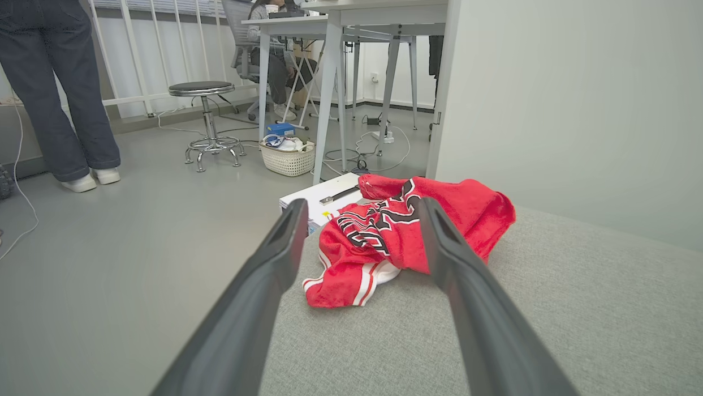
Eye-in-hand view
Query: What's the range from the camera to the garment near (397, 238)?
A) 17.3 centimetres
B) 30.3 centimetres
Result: B
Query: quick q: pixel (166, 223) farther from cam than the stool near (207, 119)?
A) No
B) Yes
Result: A
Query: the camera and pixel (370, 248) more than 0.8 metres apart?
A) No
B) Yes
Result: A
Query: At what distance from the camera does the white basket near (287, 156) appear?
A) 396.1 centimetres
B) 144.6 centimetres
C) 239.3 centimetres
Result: B
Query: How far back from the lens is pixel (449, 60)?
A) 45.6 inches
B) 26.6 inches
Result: B
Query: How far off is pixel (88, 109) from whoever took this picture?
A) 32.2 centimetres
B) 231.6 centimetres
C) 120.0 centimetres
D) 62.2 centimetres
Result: C
